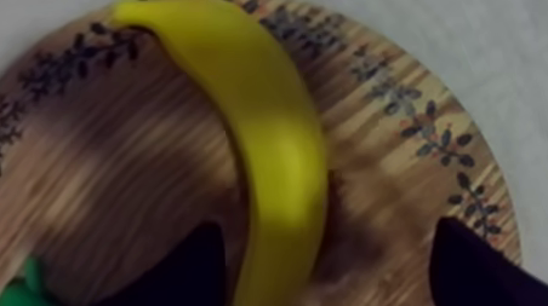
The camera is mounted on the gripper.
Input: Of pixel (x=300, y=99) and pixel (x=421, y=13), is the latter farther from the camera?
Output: yes
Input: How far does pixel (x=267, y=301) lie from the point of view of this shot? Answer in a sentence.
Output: The distance between the lens and pixel (x=267, y=301) is 0.208 m.
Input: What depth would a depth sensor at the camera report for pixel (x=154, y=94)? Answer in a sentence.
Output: Along the camera's viewing axis, pixel (x=154, y=94) is 0.216 m out.
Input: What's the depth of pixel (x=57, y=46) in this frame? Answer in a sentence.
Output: Pixel (x=57, y=46) appears at a camera distance of 0.206 m.
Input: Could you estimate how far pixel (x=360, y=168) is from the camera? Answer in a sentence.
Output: The camera sees pixel (x=360, y=168) at a depth of 0.225 m.
